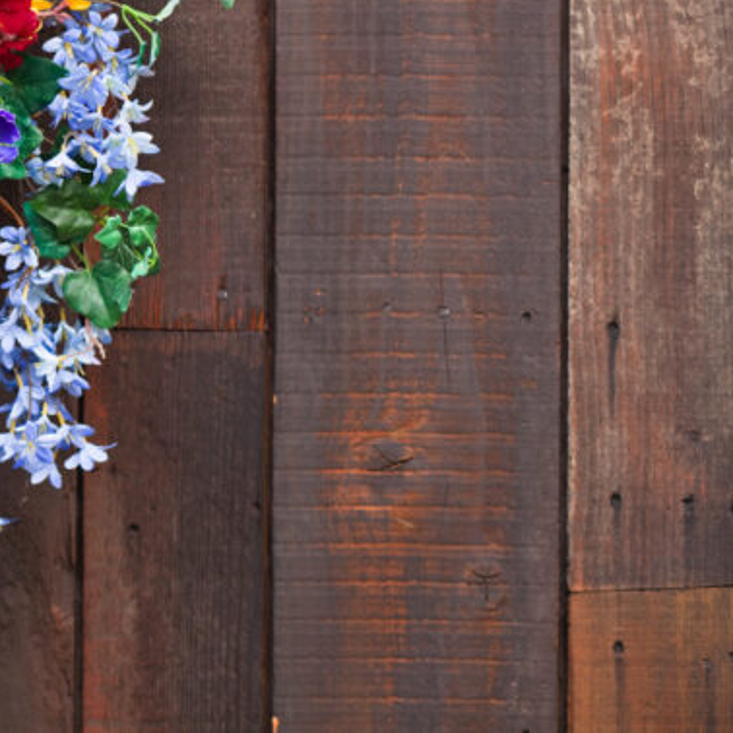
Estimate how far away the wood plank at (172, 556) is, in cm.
289.2
